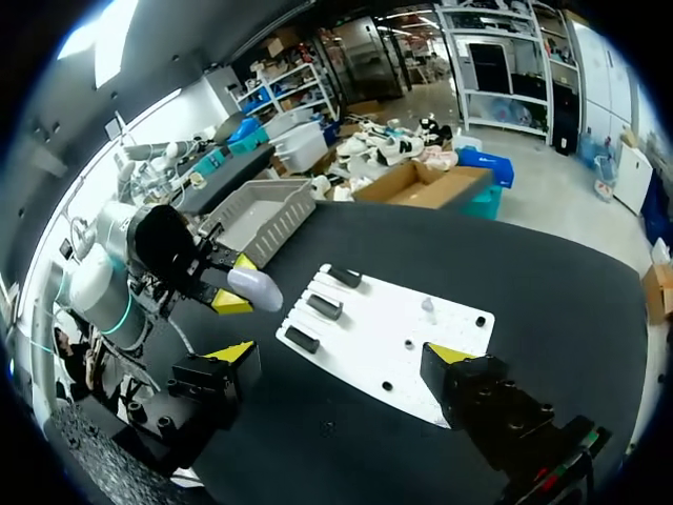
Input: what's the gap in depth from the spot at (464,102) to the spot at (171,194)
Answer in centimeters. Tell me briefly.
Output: Looks like 32.1 centimetres.
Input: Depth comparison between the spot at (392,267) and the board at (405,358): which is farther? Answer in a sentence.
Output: It would be the spot at (392,267).
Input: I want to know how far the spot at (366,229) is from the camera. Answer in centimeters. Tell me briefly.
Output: 43.9 centimetres, roughly.
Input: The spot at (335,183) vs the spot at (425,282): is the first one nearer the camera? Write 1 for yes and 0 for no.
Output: 0
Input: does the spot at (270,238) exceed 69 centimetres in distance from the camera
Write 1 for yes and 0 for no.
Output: 0
